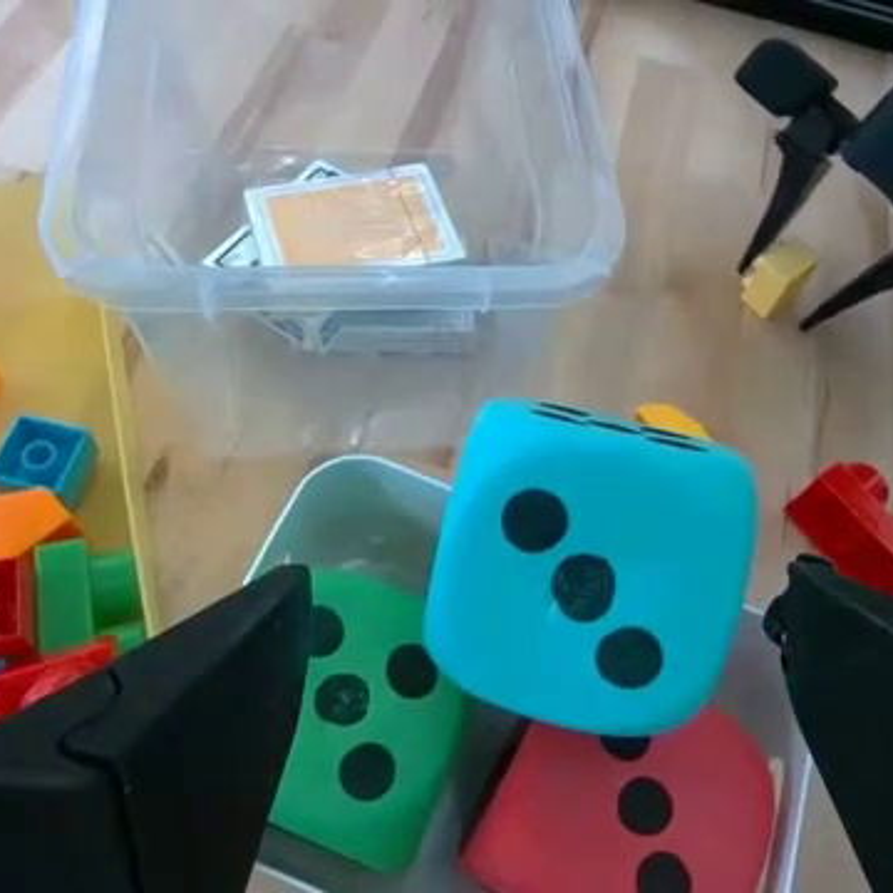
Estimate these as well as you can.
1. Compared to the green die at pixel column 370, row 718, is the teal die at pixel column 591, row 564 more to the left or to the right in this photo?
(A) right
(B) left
(A) right
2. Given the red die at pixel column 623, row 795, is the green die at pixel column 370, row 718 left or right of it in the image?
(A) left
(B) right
(A) left
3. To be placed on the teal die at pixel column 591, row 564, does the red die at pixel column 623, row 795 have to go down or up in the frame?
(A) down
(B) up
(B) up
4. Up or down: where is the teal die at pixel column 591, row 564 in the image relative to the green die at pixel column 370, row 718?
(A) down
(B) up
(B) up
